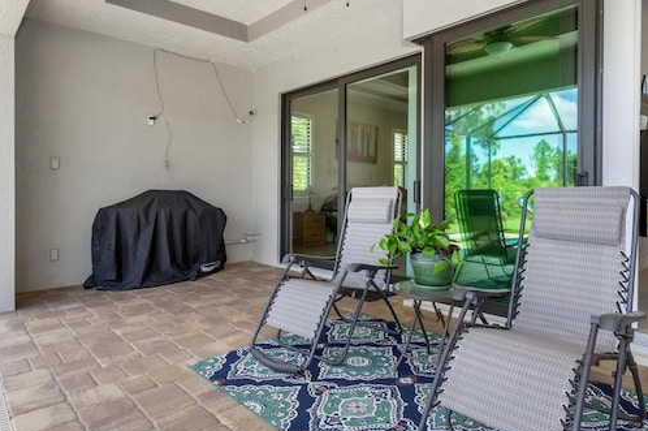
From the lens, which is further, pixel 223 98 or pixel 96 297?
pixel 223 98

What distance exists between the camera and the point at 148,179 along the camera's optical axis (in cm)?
534

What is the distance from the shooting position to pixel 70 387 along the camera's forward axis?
2.37 metres

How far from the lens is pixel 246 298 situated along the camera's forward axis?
4.26 m

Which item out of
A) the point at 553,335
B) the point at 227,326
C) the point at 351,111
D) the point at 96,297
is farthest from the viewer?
the point at 351,111

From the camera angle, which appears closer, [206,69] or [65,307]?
[65,307]

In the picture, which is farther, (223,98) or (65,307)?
(223,98)

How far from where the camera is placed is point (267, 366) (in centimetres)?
259

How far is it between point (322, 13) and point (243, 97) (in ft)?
7.70

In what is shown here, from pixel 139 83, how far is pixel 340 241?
3.56m

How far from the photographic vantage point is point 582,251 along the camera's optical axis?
2.11 metres

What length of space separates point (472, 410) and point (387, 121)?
4336mm

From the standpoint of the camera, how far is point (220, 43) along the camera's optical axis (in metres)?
5.15

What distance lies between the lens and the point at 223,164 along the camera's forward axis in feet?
19.8

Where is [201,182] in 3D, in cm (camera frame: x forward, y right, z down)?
(584, -171, -46)

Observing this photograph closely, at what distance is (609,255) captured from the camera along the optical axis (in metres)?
2.02

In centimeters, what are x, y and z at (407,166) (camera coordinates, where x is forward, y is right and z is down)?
(462, 94, -56)

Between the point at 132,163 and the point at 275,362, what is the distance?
3.70 meters

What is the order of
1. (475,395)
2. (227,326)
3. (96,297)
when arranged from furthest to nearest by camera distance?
(96,297), (227,326), (475,395)

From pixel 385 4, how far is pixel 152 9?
2.42 meters

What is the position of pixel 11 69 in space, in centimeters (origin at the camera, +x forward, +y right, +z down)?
(375, -283, -132)

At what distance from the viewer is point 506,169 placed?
3.43m

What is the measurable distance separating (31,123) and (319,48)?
11.1 feet
